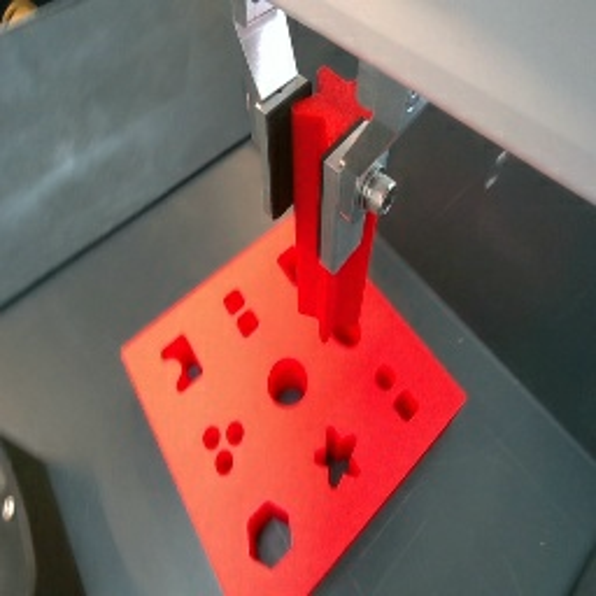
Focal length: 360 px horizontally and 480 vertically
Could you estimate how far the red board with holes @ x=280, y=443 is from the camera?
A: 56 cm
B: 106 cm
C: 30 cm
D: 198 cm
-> C
